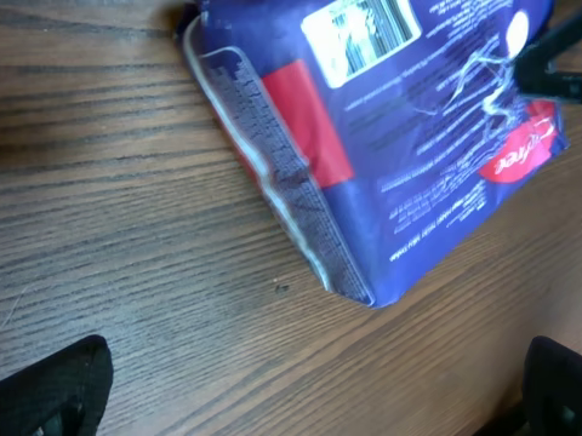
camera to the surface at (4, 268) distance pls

About 0.133 m from the camera.

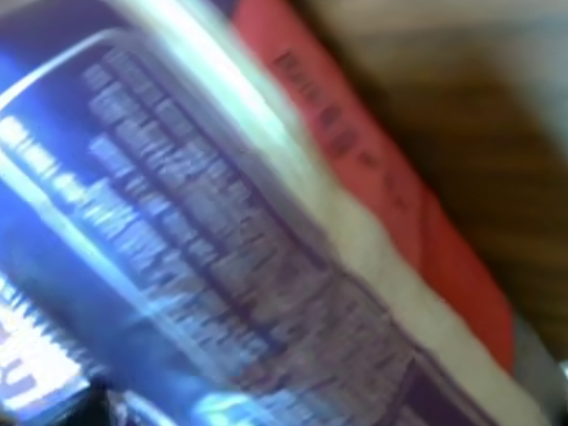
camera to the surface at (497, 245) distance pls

About 0.098 m from the camera.

